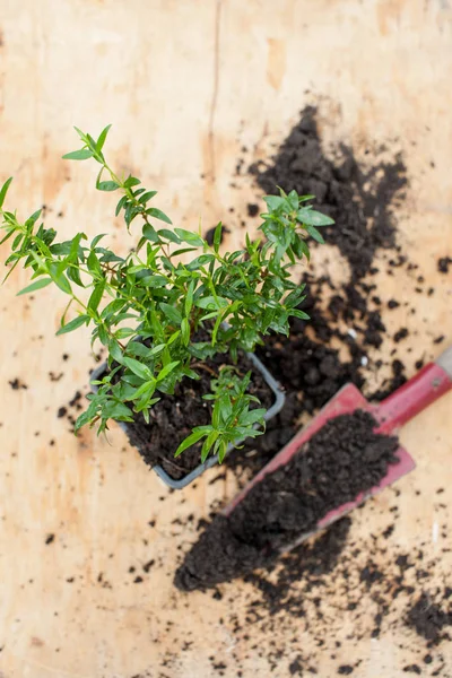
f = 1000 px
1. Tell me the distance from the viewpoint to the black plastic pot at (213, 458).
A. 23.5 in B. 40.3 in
A
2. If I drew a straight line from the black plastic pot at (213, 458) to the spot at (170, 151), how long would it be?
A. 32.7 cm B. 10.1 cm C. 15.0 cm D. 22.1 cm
D
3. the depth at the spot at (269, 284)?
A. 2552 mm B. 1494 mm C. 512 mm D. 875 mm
C
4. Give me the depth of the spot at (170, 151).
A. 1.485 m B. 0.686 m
B
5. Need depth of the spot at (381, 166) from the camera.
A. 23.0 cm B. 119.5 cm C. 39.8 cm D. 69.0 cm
D
